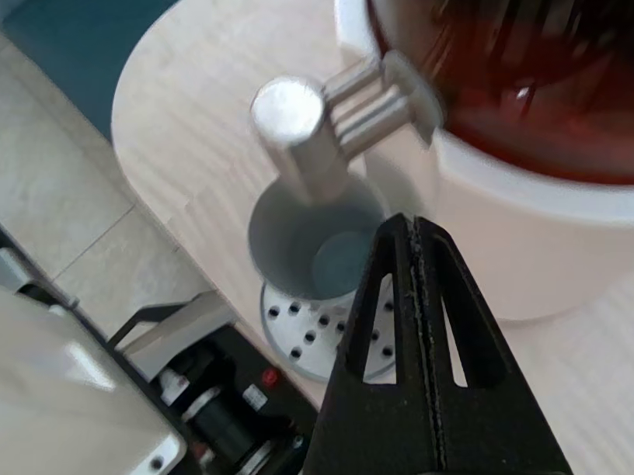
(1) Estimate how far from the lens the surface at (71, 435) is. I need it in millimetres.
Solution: The surface at (71, 435) sits about 329 mm away.
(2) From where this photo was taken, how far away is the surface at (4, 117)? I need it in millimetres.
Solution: 1715 mm, roughly.
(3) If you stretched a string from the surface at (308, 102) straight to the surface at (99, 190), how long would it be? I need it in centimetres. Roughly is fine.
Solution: Straight line: 154 cm.
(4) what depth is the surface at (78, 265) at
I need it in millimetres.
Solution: Around 1484 mm.
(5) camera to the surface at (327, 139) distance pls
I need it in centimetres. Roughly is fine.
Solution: I'd say 16 cm.
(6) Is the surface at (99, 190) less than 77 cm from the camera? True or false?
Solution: False
